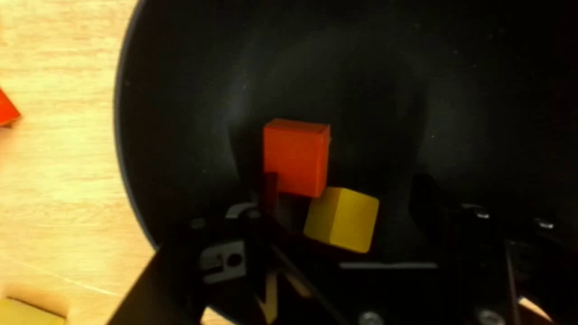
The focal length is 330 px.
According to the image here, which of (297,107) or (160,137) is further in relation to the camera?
(297,107)

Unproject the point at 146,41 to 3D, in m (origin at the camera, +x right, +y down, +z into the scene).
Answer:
(-0.044, -0.038, 0.102)

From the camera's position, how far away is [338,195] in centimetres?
15.1

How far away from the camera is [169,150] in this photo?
0.131 m

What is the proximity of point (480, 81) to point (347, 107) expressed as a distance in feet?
0.206

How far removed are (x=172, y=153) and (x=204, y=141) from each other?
20 millimetres

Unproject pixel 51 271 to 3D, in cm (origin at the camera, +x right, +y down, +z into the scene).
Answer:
(-13.0, 5.8, 18.1)

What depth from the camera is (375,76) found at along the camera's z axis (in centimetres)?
16.8

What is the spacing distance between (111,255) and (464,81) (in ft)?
0.673

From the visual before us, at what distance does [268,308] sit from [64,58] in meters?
0.150

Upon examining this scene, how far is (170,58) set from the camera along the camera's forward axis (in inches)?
4.63

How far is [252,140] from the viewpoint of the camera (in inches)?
6.57

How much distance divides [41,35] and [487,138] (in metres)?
0.215

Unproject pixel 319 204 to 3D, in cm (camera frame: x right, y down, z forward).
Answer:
(1.4, 1.9, 16.1)

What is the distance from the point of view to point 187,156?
14.0cm

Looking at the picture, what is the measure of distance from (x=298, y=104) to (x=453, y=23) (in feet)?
0.261

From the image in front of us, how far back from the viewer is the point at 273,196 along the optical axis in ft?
0.450

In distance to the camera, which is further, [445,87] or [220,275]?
[445,87]

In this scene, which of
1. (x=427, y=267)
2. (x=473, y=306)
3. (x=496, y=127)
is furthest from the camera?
(x=496, y=127)

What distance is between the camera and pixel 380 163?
0.178 meters

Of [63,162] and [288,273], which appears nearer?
[288,273]

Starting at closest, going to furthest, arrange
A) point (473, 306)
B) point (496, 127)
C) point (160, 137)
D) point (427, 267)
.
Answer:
1. point (473, 306)
2. point (427, 267)
3. point (160, 137)
4. point (496, 127)

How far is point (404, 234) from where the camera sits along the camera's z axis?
0.559 ft
